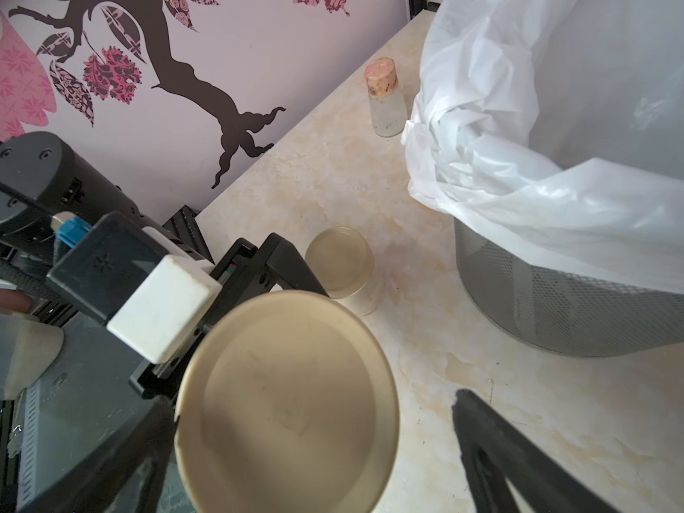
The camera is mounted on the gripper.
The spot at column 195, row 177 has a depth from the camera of 25.6 inches.
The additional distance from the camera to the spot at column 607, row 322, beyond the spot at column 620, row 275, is 4.0 inches.
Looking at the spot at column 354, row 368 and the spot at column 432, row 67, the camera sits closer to the spot at column 354, row 368.
